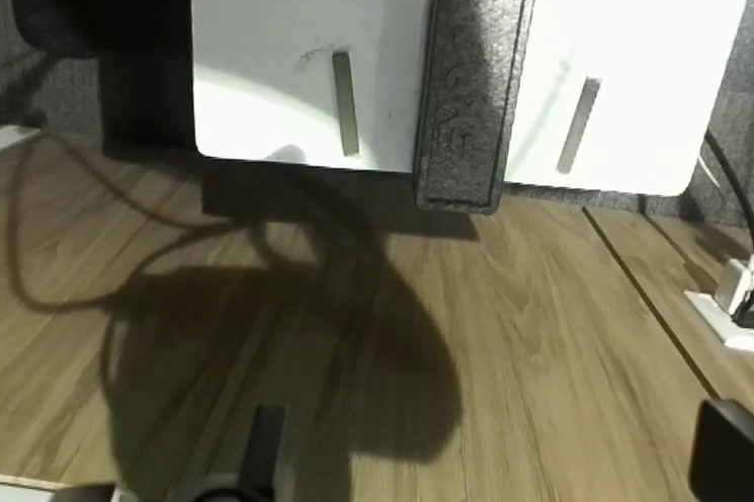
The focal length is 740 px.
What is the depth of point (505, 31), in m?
0.392
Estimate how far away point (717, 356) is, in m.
0.764
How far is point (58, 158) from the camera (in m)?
1.137
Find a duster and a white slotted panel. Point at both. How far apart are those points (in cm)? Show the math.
Duster: at (471, 107), depth ≈ 41.0 cm
White slotted panel: at (629, 48), depth ≈ 40.4 cm
Difference in the image plane ≈ 9.0 cm
Depth difference = 41.0 - 40.4 = 0.6 cm
Distance = √(difference in the image plane² + depth difference²) = √(9.0² + 0.6²) = 9.0 cm
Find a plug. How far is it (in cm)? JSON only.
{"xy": [735, 283], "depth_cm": 84.2}
